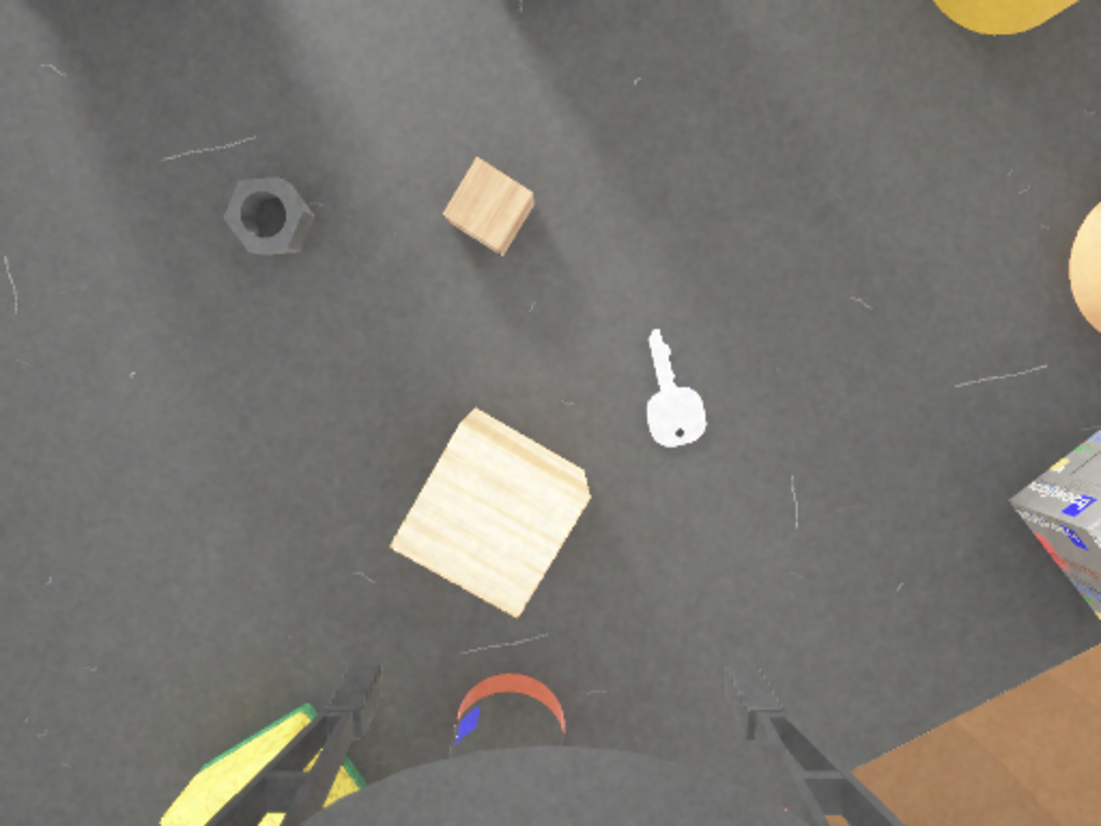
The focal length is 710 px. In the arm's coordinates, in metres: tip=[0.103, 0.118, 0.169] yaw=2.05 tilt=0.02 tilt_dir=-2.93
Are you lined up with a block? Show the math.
Block: pixel (493, 513)
Spot straight below the gripper: (552, 527)
Offset right in the image ~ -0.021 m
Offset up in the image ~ 0.019 m
Image right, in the arm's axes = (cos(yaw), sin(yaw)) = (cos(2.05), sin(2.05)) = (-0.461, 0.887)
Image up, in the arm's axes = (-sin(yaw), cos(yaw)) = (-0.887, -0.461)
Move = offset right * image right + offset up * image up = -0.021 * (-0.461, 0.887) + 0.019 * (-0.887, -0.461) = (-0.007, -0.027) m
Target = tip + move = (0.103, 0.118) + (-0.007, -0.027) = (0.096, 0.091) m
Length of the move = sqrt((-0.007)**2 + (-0.027)**2) = 0.028 m
Lined up (within 0.02 m)? 0.028 >= 0.02, so no
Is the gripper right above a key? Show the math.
Key: pixel (671, 403)
Spot straight below the gripper: (552, 527)
Offset right in the image ~ 0.047 m
Offset up in the image ~ 0.051 m
Image right, in the arm's axes = (cos(yaw), sin(yaw)) = (cos(2.05), sin(2.05)) = (-0.461, 0.887)
Image up, in the arm's axes = (-sin(yaw), cos(yaw)) = (-0.887, -0.461)
Move = offset right * image right + offset up * image up = 0.047 * (-0.461, 0.887) + 0.051 * (-0.887, -0.461) = (-0.067, 0.018) m
Target = tip + move = (0.103, 0.118) + (-0.067, 0.018) = (0.036, 0.136) m
Length of the move = sqrt((-0.067)**2 + 0.018**2) = 0.069 m
Lined up (within 0.02 m)? 0.069 >= 0.02, so no
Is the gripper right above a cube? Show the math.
Cube: pixel (489, 207)
Spot straight below the gripper: (552, 527)
Offset right in the image ~ -0.023 m
Offset up in the image ~ 0.123 m
Image right, in the arm's axes = (cos(yaw), sin(yaw)) = (cos(2.05), sin(2.05)) = (-0.461, 0.887)
Image up, in the arm's axes = (-sin(yaw), cos(yaw)) = (-0.887, -0.461)
Move = offset right * image right + offset up * image up = -0.023 * (-0.461, 0.887) + 0.123 * (-0.887, -0.461) = (-0.098, -0.077) m
Target = tip + move = (0.103, 0.118) + (-0.098, -0.077) = (0.005, 0.041) m
Length of the move = sqrt((-0.098)**2 + (-0.077)**2) = 0.125 m
Lined up (within 0.02 m)? 0.125 >= 0.02, so no
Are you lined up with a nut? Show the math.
Nut: pixel (250, 205)
Spot straight below the gripper: (552, 527)
Offset right in the image ~ -0.115 m
Offset up in the image ~ 0.126 m
Image right, in the arm's axes = (cos(yaw), sin(yaw)) = (cos(2.05), sin(2.05)) = (-0.461, 0.887)
Image up, in the arm's axes = (-sin(yaw), cos(yaw)) = (-0.887, -0.461)
Move = offset right * image right + offset up * image up = -0.115 * (-0.461, 0.887) + 0.126 * (-0.887, -0.461) = (-0.059, -0.160) m
Target = tip + move = (0.103, 0.118) + (-0.059, -0.160) = (0.044, -0.042) m
Length of the move = sqrt((-0.059)**2 + (-0.160)**2) = 0.171 m
Lined up (within 0.02 m)? 0.171 >= 0.02, so no
